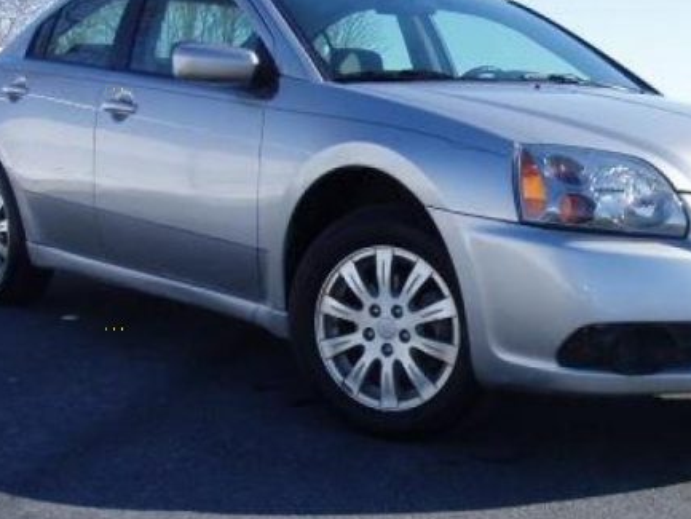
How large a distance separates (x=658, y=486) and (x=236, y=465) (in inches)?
47.2

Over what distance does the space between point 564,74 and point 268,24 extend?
1232 mm

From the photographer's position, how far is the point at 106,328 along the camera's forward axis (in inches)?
217

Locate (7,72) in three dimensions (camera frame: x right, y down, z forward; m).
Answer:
(-1.60, -0.89, 5.87)

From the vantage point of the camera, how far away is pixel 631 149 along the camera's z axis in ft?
11.3

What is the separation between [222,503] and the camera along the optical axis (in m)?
3.20

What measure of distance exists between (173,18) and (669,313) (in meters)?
2.64

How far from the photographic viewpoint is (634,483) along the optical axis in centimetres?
337

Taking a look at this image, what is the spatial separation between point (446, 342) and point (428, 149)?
0.58 meters

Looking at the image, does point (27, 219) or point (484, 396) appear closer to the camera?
point (484, 396)

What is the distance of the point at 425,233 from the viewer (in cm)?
365

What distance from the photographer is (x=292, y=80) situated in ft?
13.7

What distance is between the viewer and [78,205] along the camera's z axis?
5.16 m

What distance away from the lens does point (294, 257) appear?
4118 mm

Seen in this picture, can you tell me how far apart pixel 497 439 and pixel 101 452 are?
120 centimetres

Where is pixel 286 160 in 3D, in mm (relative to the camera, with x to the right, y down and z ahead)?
(-196, -330, 4054)

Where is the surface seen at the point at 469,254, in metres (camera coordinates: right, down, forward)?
(0.36, -0.01, 3.45)

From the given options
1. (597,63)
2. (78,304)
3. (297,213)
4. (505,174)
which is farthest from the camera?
(78,304)

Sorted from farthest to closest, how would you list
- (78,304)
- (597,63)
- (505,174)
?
(78,304) → (597,63) → (505,174)

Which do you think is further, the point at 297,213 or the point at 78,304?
the point at 78,304

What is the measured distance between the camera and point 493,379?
346 centimetres

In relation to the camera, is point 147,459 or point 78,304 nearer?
point 147,459

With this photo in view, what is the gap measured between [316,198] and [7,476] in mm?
1318
